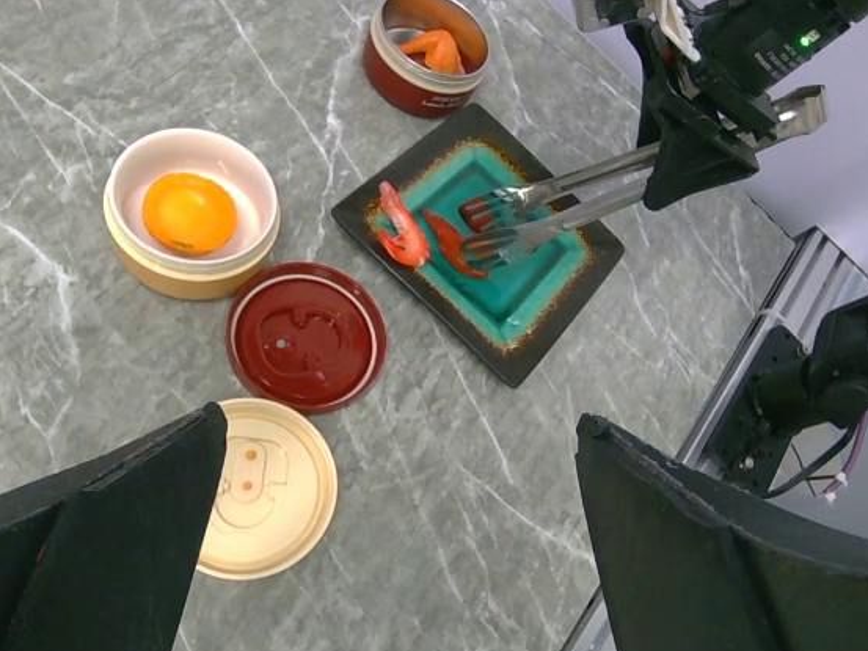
Pick whichever of the teal tray at 551,286 and the cream lid at 266,487 is closer to the fingertips.
the cream lid
need to line the fingers up with the red lid at 305,334, which way, left or right?
left
Report the distance the red lid at 305,334 lies ahead of the fingertips along the gripper's heading. A rough figure will do. Don't use digits.
twenty-two centimetres
